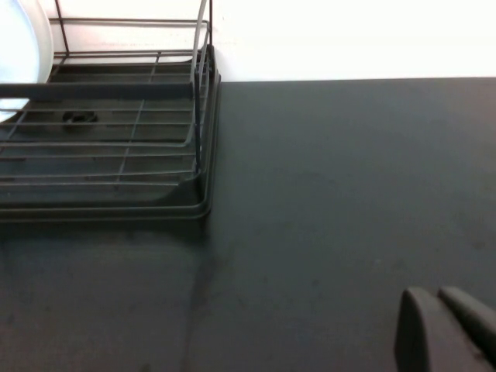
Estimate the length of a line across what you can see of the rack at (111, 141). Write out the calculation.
Physical size ≈ 21.9 cm
Edge pixels: (15, 111), (218, 111)
Size in the image = 218 - 15 = 203 px
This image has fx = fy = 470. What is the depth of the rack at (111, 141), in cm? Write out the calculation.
Distance from the camera = focal length · physical size / size in the image = 470 · 21.9 / 203 = 50.7 cm
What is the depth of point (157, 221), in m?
0.417
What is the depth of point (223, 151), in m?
0.497
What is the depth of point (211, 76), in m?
0.593
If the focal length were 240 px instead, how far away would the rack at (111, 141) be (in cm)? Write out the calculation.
Distance from the camera = focal length · physical size / size in the image = 240 · 21.9 / 203 = 25.9 cm
